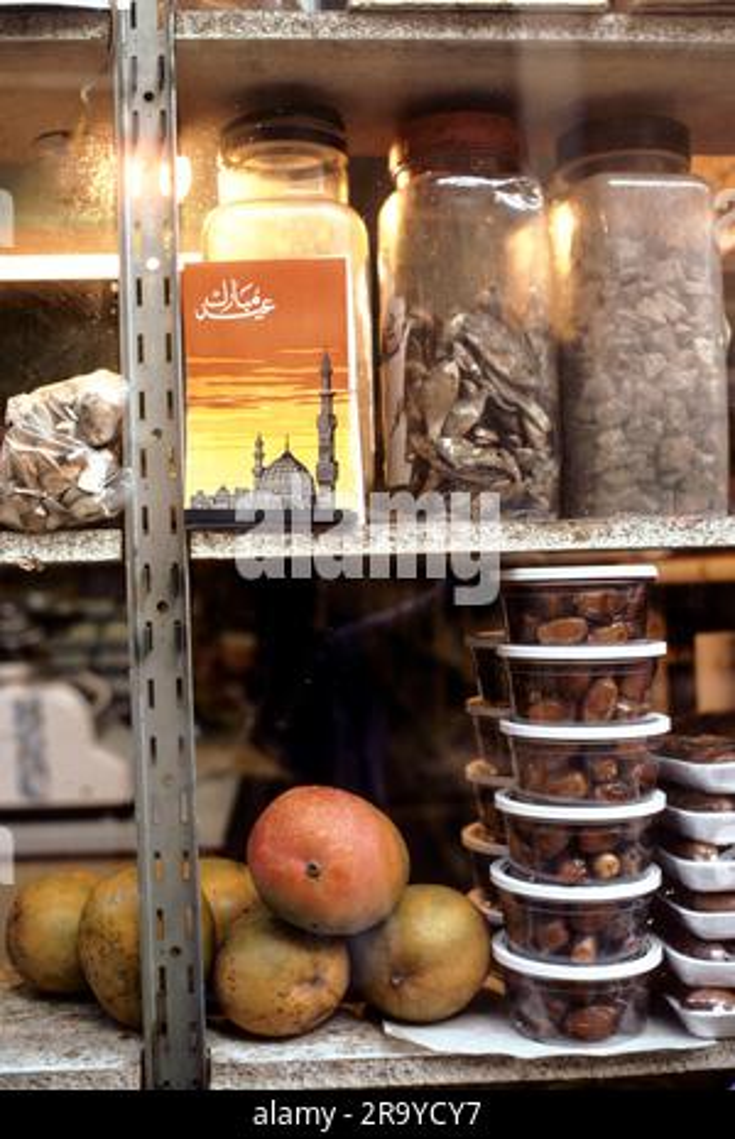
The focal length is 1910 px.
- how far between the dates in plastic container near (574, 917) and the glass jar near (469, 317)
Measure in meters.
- 0.43m
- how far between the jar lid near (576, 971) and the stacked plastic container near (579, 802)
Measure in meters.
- 0.12m
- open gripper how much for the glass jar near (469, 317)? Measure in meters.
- 0.12m
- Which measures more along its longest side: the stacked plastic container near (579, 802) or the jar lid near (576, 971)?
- The stacked plastic container
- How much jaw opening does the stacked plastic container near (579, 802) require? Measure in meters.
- 0.12m
